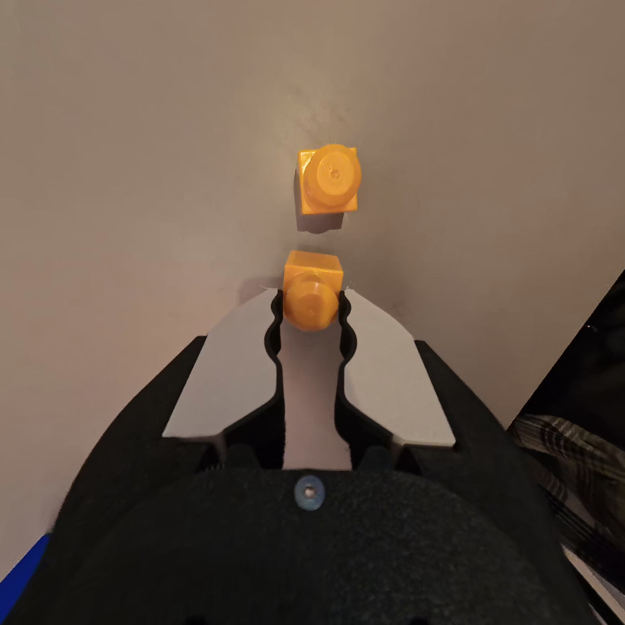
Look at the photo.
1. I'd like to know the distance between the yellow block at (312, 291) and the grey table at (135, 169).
14.3cm
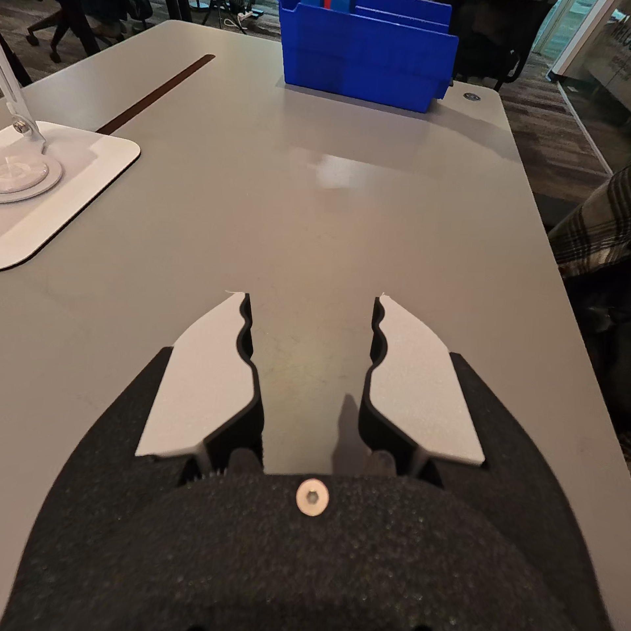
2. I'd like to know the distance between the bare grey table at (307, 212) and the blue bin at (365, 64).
33.5cm
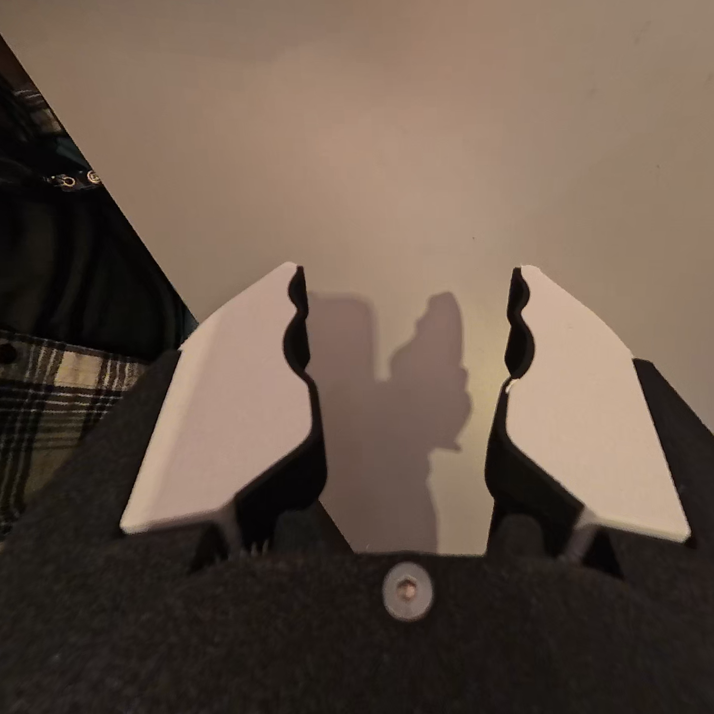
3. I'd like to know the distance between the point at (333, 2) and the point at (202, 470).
30.1cm
